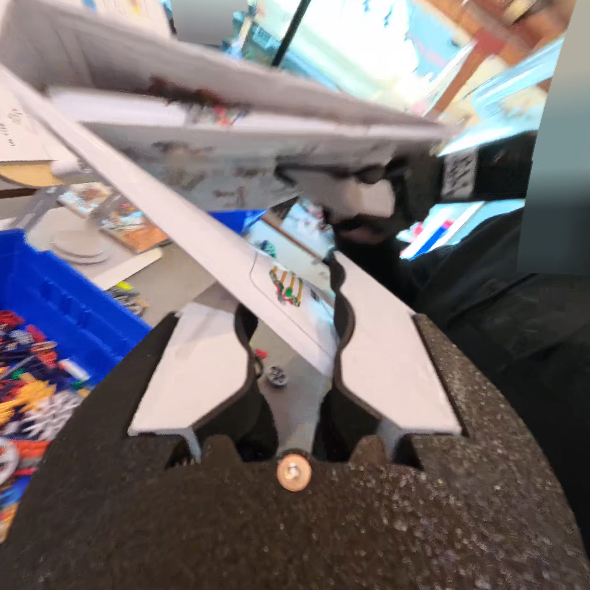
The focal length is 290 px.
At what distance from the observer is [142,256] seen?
509 mm

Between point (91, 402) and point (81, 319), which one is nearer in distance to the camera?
point (91, 402)

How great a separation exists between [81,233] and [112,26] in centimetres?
46.7

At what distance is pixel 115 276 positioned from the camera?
0.441 meters

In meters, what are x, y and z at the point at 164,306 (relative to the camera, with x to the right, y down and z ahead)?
(-0.202, 0.016, 0.456)

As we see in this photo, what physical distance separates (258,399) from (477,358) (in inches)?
10.05

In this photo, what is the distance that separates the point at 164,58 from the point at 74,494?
11.3 centimetres

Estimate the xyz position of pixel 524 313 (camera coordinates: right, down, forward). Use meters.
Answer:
(0.204, 0.016, 0.256)

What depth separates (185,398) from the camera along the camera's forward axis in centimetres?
6.9

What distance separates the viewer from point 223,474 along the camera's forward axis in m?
0.052

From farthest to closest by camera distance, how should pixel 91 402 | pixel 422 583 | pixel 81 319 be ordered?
1. pixel 81 319
2. pixel 91 402
3. pixel 422 583

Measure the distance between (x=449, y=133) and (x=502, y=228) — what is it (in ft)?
0.960

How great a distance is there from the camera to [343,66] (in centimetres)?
443.6

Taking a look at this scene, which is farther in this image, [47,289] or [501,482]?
[47,289]

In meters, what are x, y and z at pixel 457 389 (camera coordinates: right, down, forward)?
(0.039, 0.023, 0.070)

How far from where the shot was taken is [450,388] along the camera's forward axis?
7.0 cm

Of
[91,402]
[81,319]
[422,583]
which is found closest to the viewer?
[422,583]

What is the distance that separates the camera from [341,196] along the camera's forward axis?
0.619ft

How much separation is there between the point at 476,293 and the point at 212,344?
1.045 feet

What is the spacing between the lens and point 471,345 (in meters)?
0.276

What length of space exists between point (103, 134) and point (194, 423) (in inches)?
3.69

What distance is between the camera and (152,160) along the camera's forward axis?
11.9cm
